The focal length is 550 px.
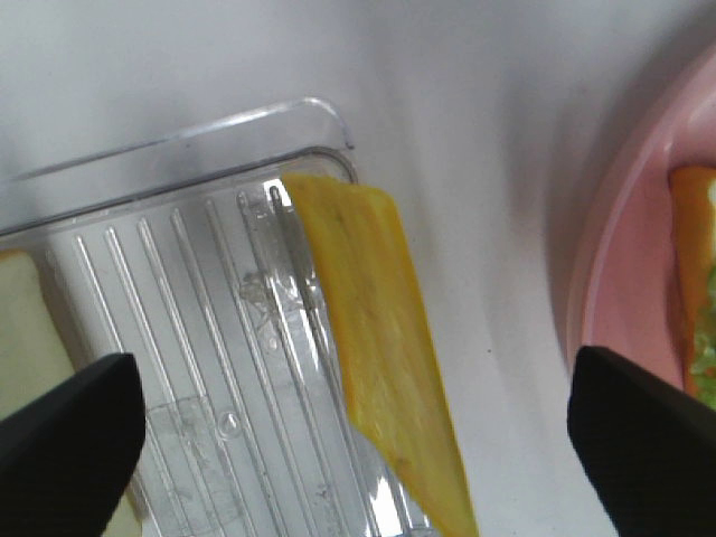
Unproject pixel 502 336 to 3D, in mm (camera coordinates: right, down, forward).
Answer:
(50, 32, 189)

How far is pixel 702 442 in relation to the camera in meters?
0.081

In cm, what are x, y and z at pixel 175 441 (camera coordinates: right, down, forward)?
(-6.3, 6.9, 19.5)

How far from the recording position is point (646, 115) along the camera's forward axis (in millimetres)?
173

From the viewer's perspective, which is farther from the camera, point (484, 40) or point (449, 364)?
point (449, 364)

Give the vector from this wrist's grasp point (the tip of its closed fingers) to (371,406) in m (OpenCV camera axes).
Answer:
(0.005, 0.018, 0.048)

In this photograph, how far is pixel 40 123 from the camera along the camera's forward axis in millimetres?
173

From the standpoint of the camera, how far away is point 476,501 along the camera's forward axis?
0.202 meters

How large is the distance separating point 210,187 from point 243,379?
67 mm

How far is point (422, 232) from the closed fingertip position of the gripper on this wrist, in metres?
0.074

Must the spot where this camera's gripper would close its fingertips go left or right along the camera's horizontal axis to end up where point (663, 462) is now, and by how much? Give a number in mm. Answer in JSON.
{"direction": "right", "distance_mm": 50}

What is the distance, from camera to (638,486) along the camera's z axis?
3.83 inches

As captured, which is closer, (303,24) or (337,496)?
(303,24)

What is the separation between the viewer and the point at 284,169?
176mm

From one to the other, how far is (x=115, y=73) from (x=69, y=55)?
1.4 centimetres

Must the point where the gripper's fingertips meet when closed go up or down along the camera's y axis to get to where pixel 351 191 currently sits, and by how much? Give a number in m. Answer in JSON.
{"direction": "up", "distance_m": 0.042}

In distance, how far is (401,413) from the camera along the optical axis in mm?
137

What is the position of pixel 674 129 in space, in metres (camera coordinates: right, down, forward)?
(0.094, -0.034, 0.166)

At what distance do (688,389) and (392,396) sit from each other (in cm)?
10.4

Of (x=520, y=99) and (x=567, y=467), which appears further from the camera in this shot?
(x=567, y=467)

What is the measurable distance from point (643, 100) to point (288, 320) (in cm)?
13.3

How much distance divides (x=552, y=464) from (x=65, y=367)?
0.169 meters

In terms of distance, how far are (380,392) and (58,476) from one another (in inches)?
3.29

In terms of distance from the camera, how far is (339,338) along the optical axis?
18.2 centimetres

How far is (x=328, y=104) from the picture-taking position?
0.565 ft
